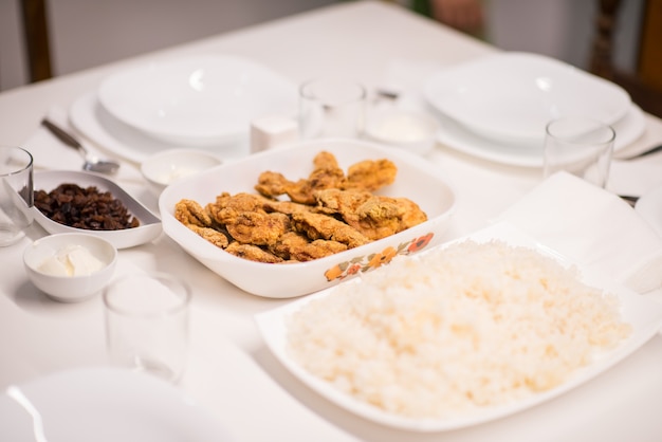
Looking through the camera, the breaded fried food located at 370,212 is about 118 cm away.
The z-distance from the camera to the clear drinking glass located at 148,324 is 101 cm.
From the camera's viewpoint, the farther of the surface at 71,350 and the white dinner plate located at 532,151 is the white dinner plate located at 532,151.
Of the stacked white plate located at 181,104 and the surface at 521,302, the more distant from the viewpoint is the stacked white plate located at 181,104.
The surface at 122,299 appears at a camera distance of 103 cm.
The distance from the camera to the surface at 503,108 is 150 cm.
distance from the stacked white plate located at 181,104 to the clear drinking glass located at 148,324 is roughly 53 cm
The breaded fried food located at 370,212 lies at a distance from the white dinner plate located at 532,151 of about 29 cm.
